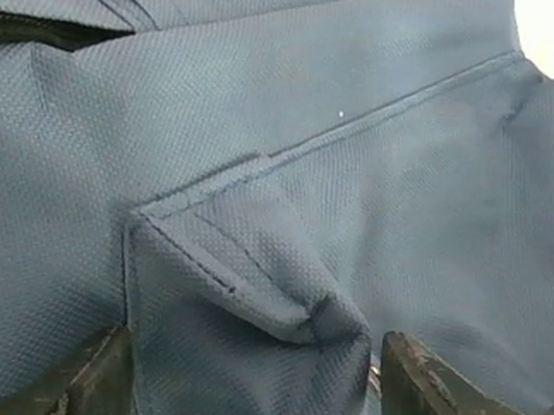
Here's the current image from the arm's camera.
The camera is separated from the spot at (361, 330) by 15.6 cm.
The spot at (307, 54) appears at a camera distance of 20.7 cm.
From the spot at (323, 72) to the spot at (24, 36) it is 9.0 cm.
